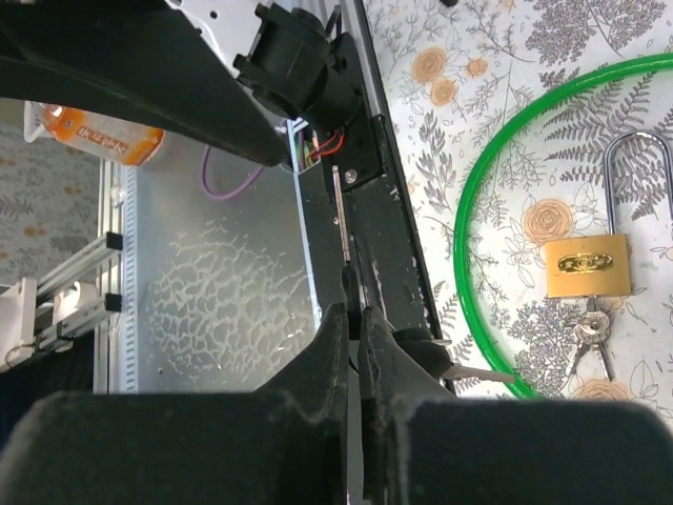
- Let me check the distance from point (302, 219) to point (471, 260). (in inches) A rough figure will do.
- Around 8 inches, point to point.
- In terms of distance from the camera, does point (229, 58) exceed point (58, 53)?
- Yes
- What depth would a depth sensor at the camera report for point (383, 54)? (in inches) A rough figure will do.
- Depth: 20 inches.
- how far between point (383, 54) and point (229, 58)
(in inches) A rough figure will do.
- My estimate is 8 inches.
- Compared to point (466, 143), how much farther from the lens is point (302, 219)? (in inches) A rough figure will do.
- 4 inches more distance.
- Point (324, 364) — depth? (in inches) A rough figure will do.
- Looks like 4 inches.
